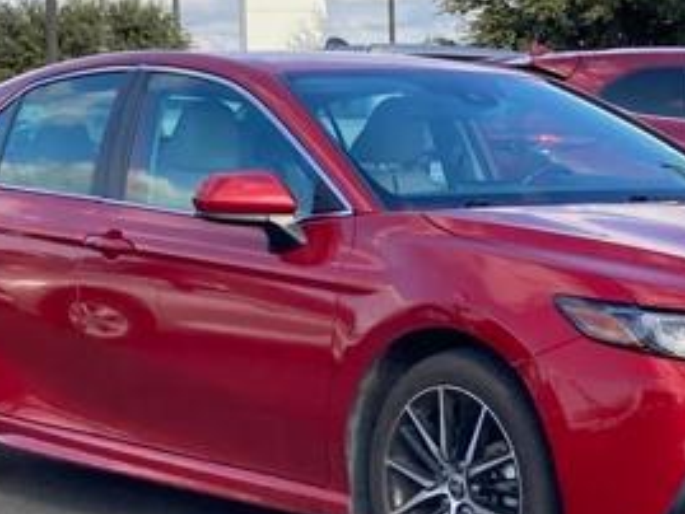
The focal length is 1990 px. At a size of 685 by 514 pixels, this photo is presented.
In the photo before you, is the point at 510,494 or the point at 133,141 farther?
the point at 133,141

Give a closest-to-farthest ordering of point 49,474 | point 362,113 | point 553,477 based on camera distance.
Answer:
point 553,477, point 362,113, point 49,474

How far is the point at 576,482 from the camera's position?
4.81m

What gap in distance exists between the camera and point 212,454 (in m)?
5.91

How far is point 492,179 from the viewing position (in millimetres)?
5833

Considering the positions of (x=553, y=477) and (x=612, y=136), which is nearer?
(x=553, y=477)

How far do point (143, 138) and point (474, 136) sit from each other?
1.11m

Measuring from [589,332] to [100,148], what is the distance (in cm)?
230

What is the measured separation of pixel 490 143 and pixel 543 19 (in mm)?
41916

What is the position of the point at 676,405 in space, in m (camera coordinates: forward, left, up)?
(4.65, -0.79, -0.35)

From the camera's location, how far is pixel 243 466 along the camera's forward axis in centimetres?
581

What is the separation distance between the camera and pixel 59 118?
22.5 ft

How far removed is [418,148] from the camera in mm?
5883

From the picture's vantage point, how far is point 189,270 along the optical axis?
5.92m

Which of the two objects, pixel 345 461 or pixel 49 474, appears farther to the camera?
pixel 49 474

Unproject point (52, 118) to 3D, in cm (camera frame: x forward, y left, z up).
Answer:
(691, 99, 47)

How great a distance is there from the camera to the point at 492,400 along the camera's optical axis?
5003 mm

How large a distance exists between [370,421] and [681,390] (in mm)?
1049

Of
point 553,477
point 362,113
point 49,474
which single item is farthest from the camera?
point 49,474

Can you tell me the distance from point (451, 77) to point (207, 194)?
1189 mm

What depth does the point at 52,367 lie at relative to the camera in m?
6.53

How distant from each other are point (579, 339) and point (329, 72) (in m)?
1.67

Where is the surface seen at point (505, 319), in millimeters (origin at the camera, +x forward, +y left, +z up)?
(4989, -410, -157)
